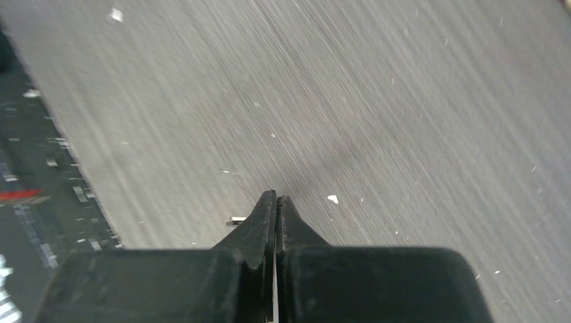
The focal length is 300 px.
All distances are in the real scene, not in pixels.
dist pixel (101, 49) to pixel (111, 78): 3.2 centimetres
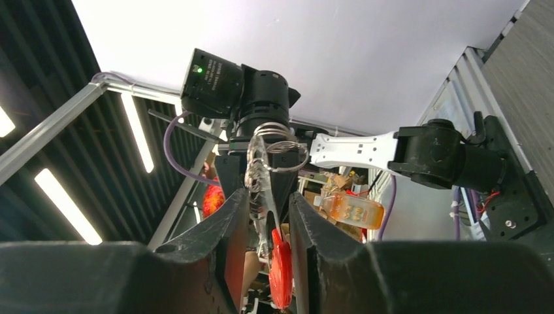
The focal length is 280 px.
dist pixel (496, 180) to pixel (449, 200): 14.2 centimetres
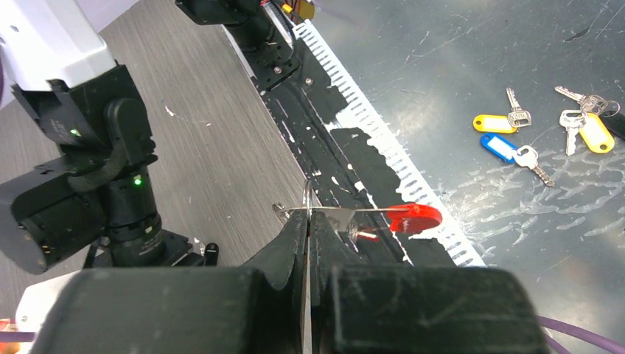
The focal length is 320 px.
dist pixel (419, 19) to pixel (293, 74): 19.5 centimetres
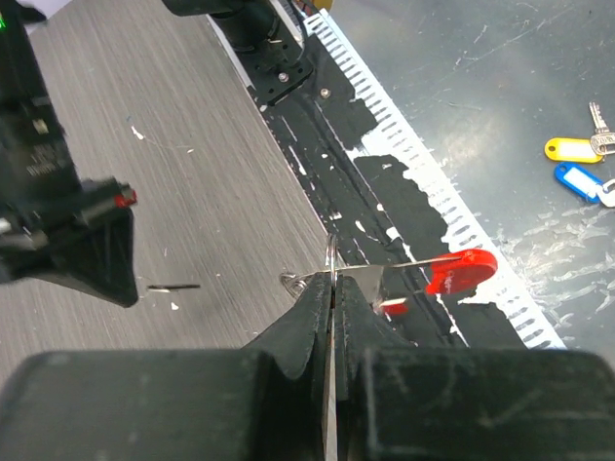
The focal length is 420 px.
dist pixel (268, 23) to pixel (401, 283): 32.6 centimetres
